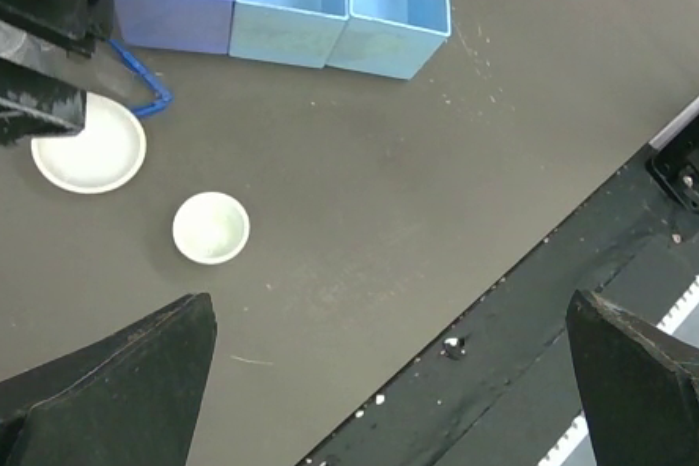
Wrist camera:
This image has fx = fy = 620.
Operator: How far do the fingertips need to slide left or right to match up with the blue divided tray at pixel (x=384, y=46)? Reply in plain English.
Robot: 0.4 cm left to line up with the blue divided tray at pixel (x=384, y=46).
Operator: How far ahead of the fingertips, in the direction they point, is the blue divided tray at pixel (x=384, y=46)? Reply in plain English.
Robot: The blue divided tray at pixel (x=384, y=46) is 30.2 cm ahead.
